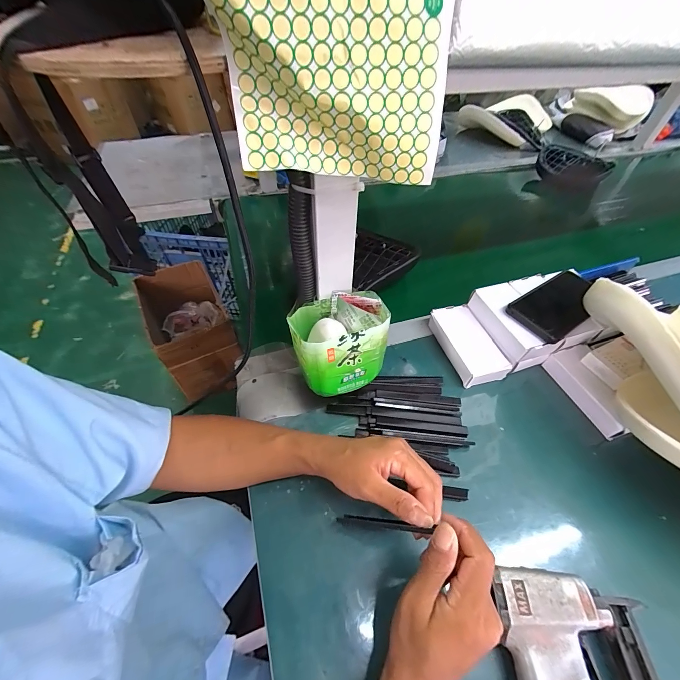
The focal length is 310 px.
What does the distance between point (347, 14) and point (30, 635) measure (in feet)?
1.25

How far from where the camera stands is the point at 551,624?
0.807ft

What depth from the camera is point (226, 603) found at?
407 mm

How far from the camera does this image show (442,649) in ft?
0.64

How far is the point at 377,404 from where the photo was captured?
39.6 centimetres

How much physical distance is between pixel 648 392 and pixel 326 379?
0.39 m

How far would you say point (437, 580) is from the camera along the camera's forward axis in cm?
21.2

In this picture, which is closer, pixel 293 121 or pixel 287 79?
pixel 287 79

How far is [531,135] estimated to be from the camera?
113.9cm

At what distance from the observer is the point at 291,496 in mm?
338

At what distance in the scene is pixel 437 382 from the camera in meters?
0.43

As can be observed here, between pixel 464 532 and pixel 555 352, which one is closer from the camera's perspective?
pixel 464 532

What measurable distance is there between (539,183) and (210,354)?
1266 mm

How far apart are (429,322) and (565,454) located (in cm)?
25.2

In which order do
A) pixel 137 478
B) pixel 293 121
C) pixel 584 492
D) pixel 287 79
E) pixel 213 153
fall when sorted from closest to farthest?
pixel 287 79 < pixel 293 121 < pixel 137 478 < pixel 584 492 < pixel 213 153

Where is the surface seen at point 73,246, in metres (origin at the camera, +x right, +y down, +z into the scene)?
(-1.779, -0.624, 2.040)

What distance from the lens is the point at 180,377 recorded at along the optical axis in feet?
3.53

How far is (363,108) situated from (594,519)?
0.45 metres

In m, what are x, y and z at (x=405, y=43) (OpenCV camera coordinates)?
(0.041, -0.184, 0.189)

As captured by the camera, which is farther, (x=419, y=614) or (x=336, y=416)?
(x=336, y=416)

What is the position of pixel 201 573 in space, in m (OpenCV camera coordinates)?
(-0.185, 0.313, 0.408)

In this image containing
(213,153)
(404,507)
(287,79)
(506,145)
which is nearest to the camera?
(287,79)

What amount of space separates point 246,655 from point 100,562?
300 millimetres
